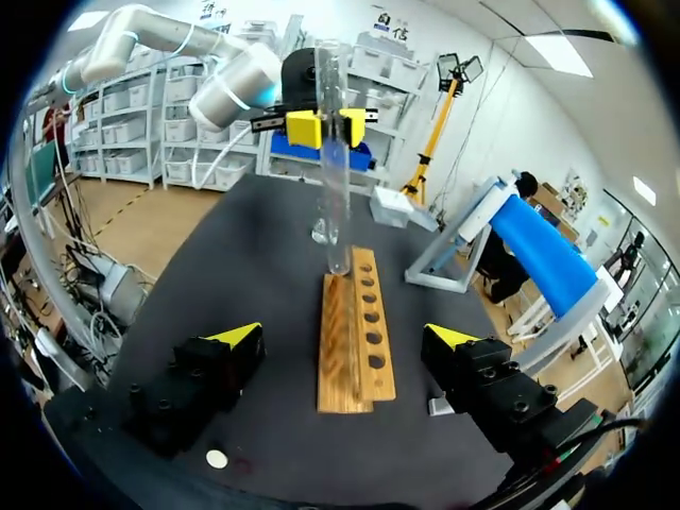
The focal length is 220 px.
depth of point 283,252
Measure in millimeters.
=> About 443 mm.
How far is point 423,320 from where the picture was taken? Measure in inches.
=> About 15.2 in.
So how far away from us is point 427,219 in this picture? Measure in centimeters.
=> About 70.1 cm.
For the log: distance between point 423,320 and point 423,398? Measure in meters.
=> About 0.158 m.
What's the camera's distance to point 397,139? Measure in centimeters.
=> About 208.9 cm.
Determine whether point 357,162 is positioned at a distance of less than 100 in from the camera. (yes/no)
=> Yes.
